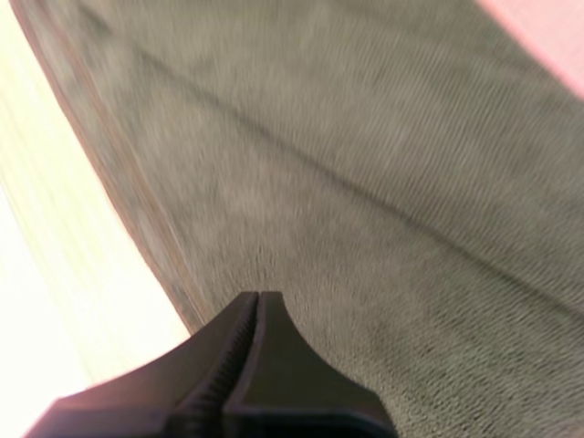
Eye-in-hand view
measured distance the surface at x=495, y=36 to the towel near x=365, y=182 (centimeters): 11.0
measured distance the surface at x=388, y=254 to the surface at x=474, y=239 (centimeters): 4.4
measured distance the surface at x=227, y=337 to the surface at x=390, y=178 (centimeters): 12.6
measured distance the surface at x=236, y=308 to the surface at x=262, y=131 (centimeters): 11.1
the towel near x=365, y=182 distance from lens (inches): 7.1
